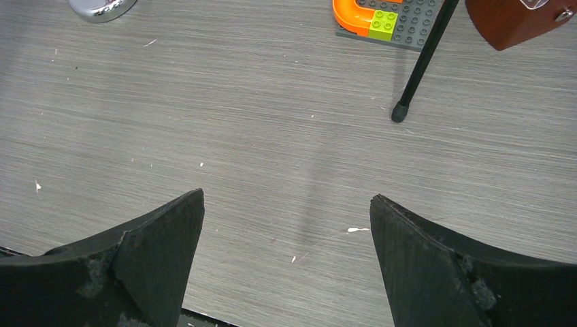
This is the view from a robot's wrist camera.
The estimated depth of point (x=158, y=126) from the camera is 18 inches.
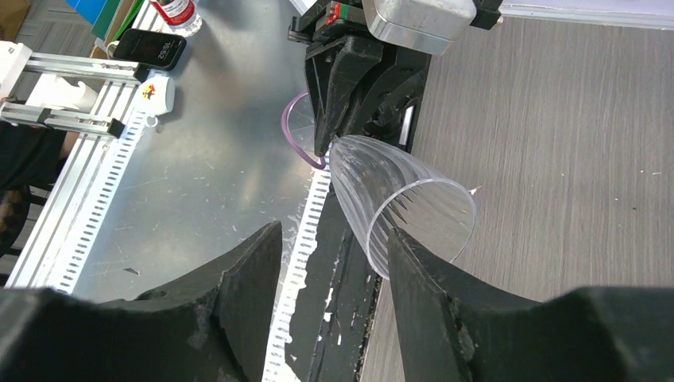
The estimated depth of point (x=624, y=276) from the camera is 17 inches.
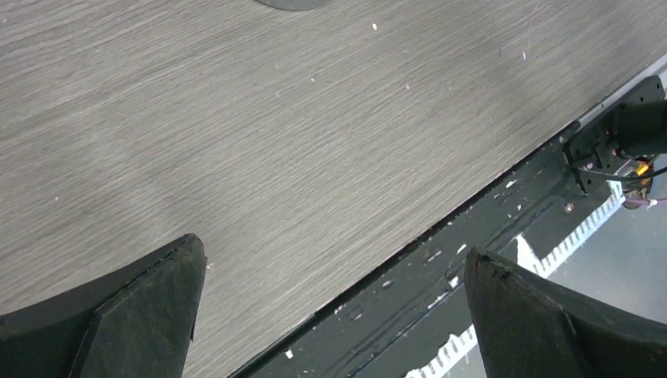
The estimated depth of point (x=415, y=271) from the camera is 16 inches.
